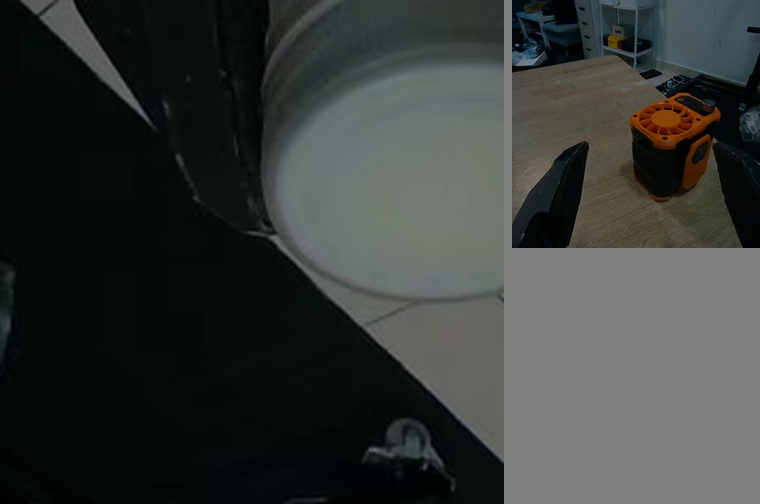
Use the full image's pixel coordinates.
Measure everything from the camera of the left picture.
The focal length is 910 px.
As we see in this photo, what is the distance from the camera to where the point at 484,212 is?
81mm

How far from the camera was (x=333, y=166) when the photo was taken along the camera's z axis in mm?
77

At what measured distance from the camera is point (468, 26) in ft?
0.237

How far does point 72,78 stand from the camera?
3.134ft

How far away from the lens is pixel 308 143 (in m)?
0.076

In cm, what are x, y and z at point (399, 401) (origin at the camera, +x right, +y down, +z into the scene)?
(20.8, 21.1, 125.4)

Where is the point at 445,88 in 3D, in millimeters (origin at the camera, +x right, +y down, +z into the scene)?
(15, -13, 72)

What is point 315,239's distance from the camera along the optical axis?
84 mm

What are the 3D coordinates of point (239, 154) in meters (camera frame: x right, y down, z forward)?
(-0.001, -0.008, 0.079)

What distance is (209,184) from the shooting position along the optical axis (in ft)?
0.274

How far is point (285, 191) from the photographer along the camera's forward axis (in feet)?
0.261

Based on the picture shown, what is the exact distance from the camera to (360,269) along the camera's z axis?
0.287 feet
